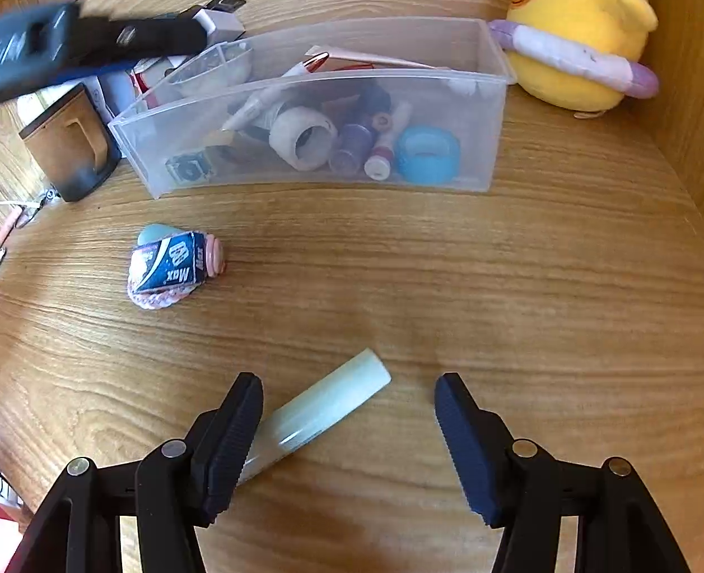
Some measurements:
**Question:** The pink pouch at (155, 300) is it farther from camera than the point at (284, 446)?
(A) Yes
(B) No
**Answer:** A

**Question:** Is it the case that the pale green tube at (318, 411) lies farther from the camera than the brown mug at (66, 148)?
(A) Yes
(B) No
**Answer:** B

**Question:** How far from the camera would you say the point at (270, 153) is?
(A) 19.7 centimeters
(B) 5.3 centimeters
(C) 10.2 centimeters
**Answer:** A

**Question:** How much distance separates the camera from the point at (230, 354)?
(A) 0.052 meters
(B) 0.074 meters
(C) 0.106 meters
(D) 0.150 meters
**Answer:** D

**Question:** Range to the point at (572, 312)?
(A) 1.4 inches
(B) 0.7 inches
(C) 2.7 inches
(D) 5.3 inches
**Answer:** D

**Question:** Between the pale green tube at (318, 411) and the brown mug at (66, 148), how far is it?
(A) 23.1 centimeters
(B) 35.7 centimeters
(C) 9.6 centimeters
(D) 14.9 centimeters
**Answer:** B

